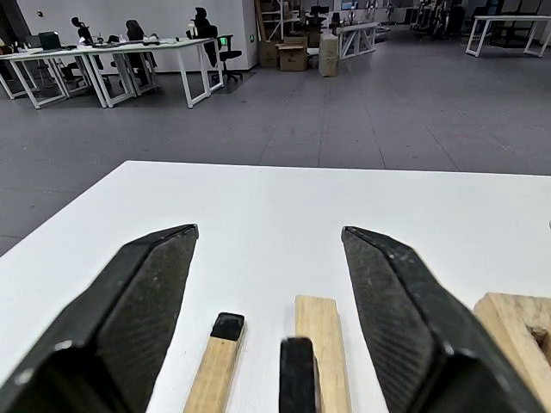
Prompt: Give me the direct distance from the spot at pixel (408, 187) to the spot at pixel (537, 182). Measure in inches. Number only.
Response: 7.2

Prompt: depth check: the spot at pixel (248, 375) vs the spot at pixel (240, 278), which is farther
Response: spot at pixel (240, 278)

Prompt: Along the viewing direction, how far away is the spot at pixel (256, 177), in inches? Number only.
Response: 17.1

